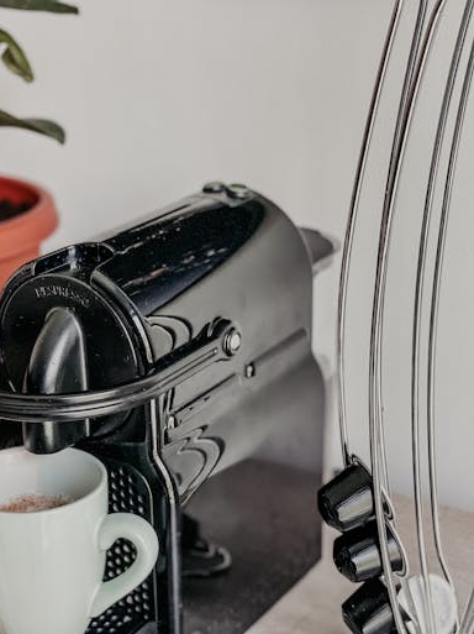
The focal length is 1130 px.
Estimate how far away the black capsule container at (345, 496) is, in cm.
57.0
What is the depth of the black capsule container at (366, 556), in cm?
57.4
